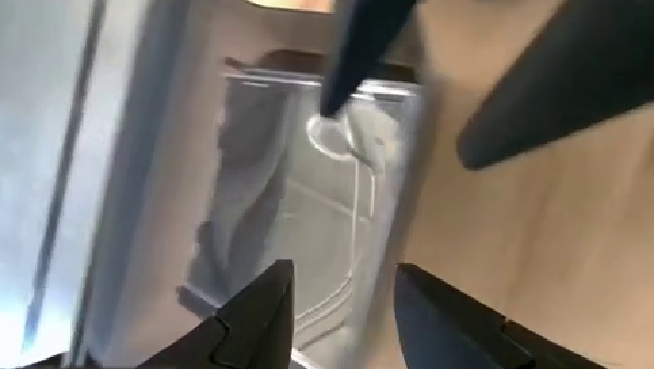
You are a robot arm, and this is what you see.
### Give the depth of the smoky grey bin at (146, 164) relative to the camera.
approximately 318 millimeters

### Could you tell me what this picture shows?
Dark gripper fingers are seen close up around a greyish, see-through container with a pale, cord-like strand in it, on a light brown surface beside a shiny silvery object.

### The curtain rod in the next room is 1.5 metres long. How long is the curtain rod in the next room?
The curtain rod in the next room is 1.5 metres long.

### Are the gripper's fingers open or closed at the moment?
Open

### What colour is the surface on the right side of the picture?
Light brown

